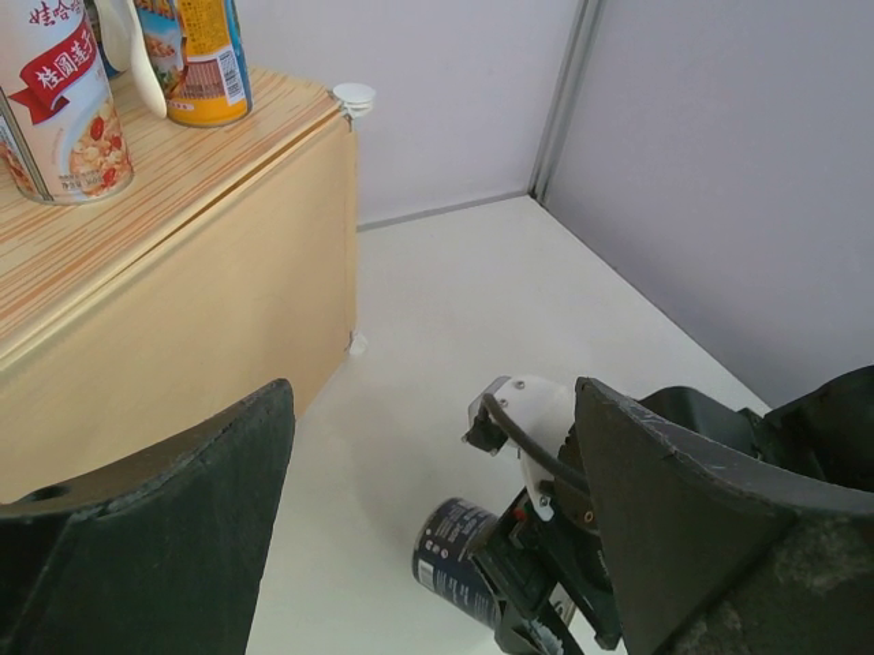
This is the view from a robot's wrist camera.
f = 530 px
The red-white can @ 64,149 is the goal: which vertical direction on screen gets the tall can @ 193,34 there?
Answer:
Down
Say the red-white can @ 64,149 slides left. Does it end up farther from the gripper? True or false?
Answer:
True
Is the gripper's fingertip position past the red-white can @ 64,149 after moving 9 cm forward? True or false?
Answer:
False
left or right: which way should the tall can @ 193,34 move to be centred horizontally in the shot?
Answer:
Right
